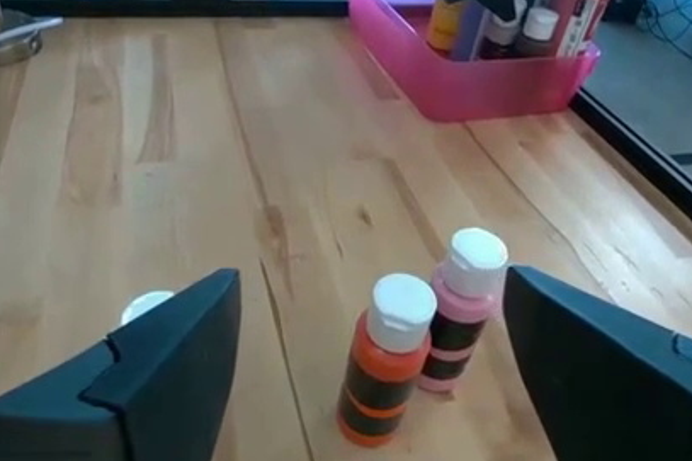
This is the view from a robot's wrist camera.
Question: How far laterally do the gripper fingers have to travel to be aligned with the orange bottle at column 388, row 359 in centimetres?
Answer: Right 1.3cm

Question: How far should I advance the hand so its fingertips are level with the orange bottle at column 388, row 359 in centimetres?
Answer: Approx. 10.0cm

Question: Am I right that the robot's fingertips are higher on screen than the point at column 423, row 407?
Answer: Yes

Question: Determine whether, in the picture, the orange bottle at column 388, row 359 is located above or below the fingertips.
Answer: Below

